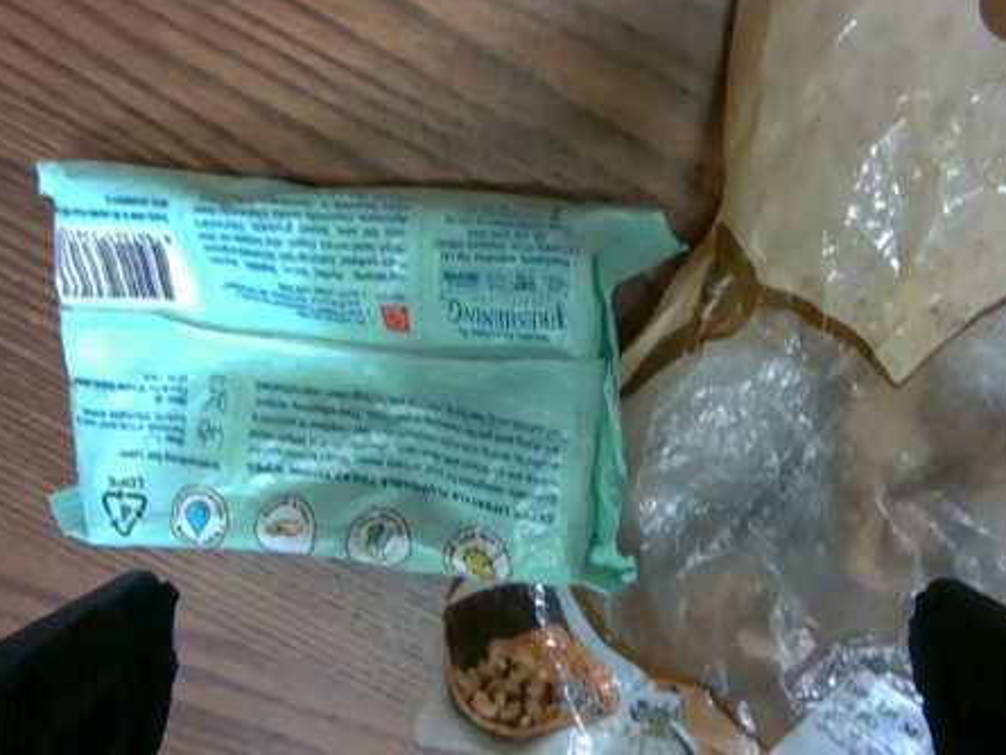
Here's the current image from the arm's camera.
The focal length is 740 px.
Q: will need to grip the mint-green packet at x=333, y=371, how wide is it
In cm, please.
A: About 6.8 cm across.
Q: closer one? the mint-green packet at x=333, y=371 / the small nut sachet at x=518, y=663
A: The mint-green packet is the nearer one.
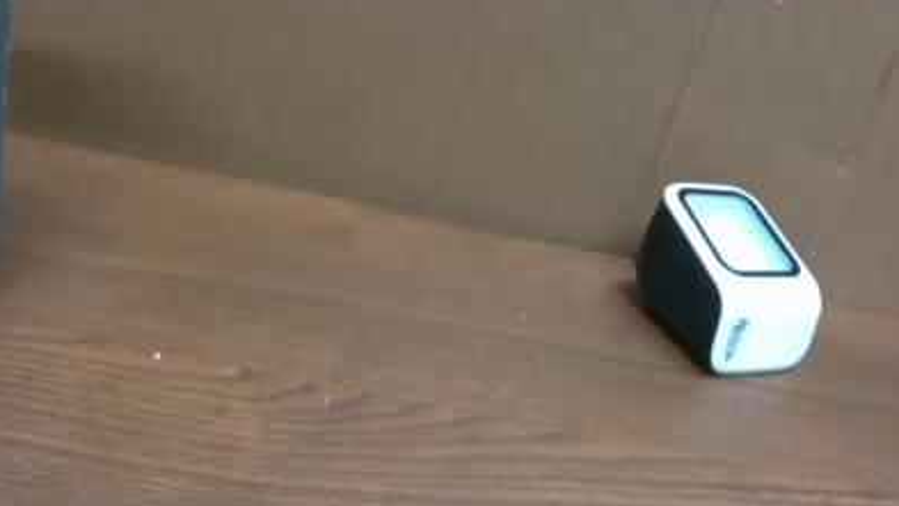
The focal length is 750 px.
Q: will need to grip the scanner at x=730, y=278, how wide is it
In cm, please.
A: About 14.3 cm across.
